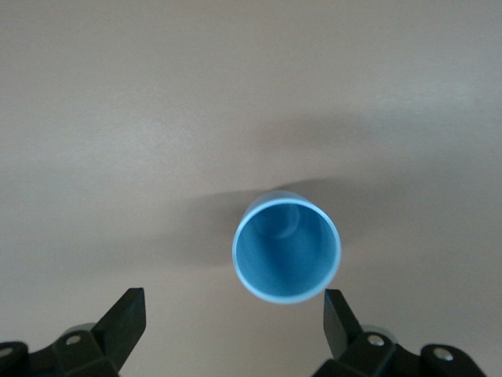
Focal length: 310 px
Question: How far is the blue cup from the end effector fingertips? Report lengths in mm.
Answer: 139 mm

